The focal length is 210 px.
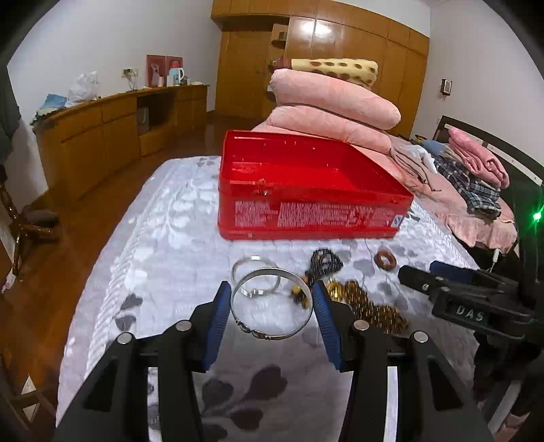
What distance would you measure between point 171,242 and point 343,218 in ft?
0.63

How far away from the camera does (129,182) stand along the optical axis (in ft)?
3.96

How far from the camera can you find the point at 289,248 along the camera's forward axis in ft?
0.74

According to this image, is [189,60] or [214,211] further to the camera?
[189,60]

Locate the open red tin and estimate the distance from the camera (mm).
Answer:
(305, 190), 197 mm

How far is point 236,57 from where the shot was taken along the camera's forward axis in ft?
9.08

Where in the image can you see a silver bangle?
(272,302)

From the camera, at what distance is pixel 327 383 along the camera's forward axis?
117mm

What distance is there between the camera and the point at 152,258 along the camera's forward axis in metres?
0.18

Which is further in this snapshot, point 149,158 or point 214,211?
point 149,158

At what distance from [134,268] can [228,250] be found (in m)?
0.10

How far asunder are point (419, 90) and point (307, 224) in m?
3.83

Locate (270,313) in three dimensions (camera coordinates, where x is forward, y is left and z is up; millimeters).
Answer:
(161, 2, -67)

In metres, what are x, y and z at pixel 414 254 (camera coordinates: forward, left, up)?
(0.243, -0.199, -0.033)

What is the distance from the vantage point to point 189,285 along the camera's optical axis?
0.17m

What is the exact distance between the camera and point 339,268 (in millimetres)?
207

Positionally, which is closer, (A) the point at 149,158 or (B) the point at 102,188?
(B) the point at 102,188

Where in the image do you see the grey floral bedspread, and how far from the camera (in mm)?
[177, 245], 204 mm

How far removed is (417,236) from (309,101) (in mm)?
820

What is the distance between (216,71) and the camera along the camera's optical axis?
9.739ft
